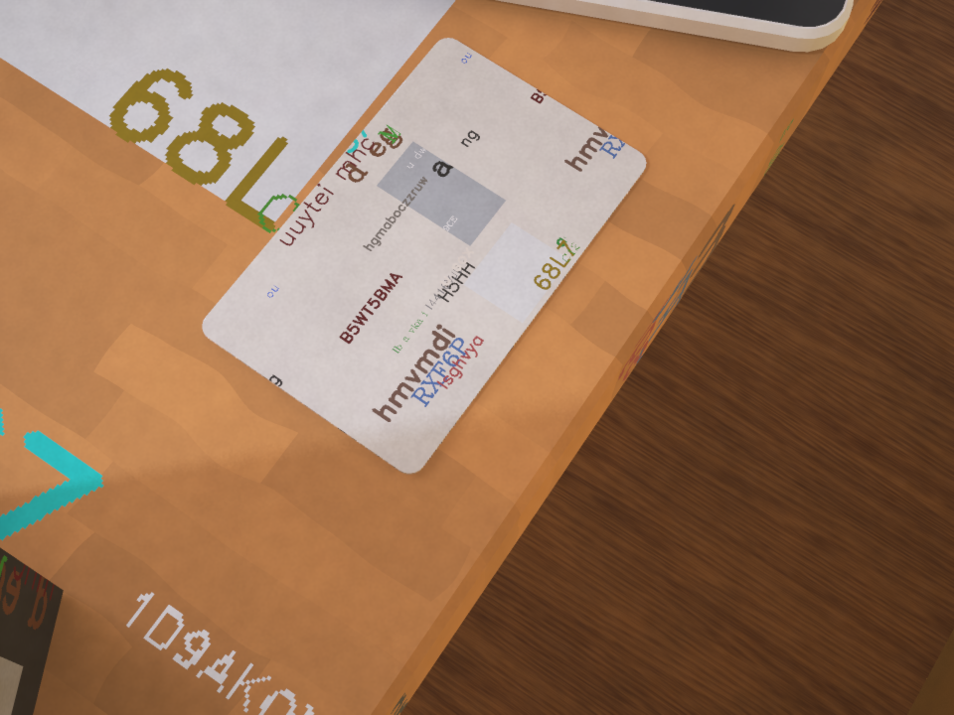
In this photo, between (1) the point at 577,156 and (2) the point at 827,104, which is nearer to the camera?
(1) the point at 577,156

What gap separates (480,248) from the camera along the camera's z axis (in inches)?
10.79

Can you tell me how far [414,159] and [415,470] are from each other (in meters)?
0.07

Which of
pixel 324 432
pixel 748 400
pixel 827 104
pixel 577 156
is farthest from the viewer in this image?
pixel 827 104

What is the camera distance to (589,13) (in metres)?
0.29

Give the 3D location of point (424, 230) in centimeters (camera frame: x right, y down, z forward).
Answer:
(-1.1, -2.6, 27.5)

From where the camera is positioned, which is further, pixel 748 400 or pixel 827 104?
pixel 827 104

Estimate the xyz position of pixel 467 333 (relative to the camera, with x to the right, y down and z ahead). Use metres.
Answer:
(-0.002, -0.005, 0.268)

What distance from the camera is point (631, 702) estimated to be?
2.984 feet

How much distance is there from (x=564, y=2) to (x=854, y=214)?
0.80 metres

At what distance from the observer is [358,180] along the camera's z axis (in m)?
0.28

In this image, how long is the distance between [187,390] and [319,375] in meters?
0.03

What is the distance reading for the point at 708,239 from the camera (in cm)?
27.9

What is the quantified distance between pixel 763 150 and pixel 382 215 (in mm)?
83

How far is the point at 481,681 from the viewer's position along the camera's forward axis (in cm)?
91.3

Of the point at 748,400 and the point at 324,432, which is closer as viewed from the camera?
the point at 324,432

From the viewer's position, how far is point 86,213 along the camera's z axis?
0.907 feet

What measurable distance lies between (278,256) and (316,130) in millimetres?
31

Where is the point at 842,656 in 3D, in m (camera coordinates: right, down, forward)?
(0.253, 0.208, 0.923)

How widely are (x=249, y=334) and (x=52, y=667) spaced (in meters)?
0.07

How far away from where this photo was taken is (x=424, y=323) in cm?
26.8

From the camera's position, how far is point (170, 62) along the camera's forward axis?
0.29 metres

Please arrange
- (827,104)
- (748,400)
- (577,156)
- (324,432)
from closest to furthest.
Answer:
1. (324,432)
2. (577,156)
3. (748,400)
4. (827,104)
